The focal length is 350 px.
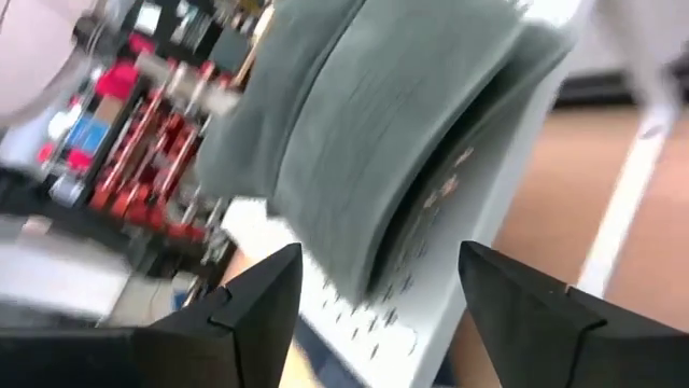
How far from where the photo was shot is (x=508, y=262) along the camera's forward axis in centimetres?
8.7

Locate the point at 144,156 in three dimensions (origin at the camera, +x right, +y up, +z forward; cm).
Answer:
(-118.8, 23.3, 205.0)

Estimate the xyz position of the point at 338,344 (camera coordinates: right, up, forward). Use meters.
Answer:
(-0.003, -0.072, 0.169)

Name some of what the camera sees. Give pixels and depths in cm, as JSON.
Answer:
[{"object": "hat", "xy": [389, 128], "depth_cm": 13.9}, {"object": "white stand", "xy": [439, 278], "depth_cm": 13.9}]

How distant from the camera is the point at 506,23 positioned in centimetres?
12.5

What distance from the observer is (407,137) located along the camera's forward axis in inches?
5.30

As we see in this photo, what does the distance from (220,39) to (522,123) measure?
223.5cm

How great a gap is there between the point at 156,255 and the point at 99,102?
1.688 m

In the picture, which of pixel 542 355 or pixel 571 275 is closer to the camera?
pixel 542 355

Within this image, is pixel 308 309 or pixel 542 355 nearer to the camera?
pixel 542 355

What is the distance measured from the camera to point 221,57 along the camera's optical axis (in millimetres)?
2057

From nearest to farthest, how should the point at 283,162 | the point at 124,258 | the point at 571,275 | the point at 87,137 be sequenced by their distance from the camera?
the point at 283,162, the point at 571,275, the point at 124,258, the point at 87,137

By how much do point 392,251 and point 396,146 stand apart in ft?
0.162

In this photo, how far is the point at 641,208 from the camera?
21.9cm

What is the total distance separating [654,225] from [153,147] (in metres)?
2.280

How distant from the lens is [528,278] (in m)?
0.078

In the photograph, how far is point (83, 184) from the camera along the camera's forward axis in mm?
1974

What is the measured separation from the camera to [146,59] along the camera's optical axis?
1.333 feet
